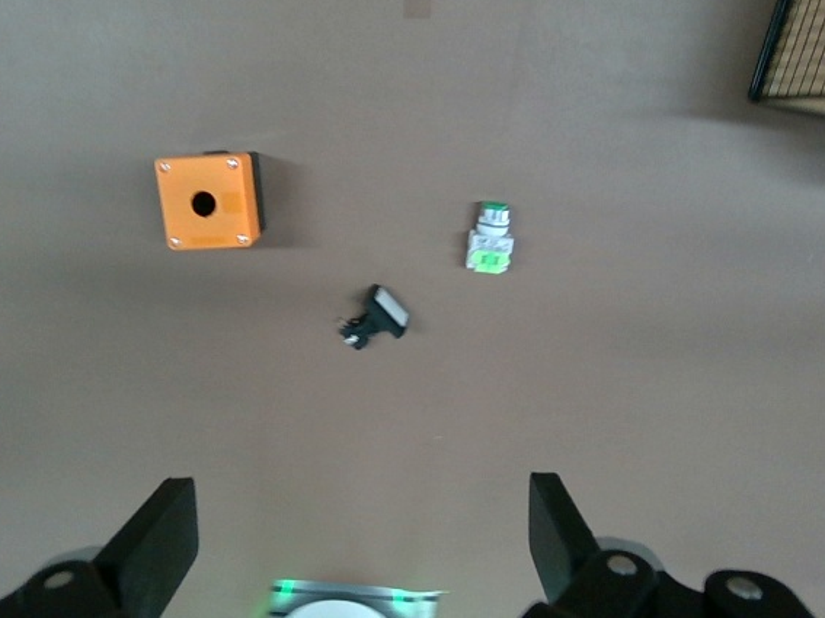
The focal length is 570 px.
Measured from the fingertips in the gripper frame, the orange box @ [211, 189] lies 15.0 cm to the left, 10.7 cm up and 31.9 cm forward.
